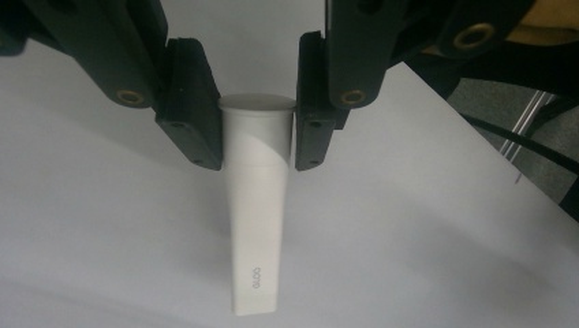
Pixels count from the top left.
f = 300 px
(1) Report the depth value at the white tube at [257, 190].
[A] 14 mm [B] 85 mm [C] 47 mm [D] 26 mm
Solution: [B]
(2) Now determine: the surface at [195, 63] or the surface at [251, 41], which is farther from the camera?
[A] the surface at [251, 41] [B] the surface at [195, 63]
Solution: [A]
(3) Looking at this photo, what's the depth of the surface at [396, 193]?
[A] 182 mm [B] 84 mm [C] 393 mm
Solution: [A]
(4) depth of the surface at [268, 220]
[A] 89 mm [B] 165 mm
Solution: [A]
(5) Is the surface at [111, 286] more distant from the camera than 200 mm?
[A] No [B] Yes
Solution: [A]
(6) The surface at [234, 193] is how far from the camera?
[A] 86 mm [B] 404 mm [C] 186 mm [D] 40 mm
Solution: [A]
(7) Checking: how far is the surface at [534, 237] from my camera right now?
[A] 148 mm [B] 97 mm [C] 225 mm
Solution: [C]
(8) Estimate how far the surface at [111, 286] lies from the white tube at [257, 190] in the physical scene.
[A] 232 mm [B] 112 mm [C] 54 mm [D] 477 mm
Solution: [B]
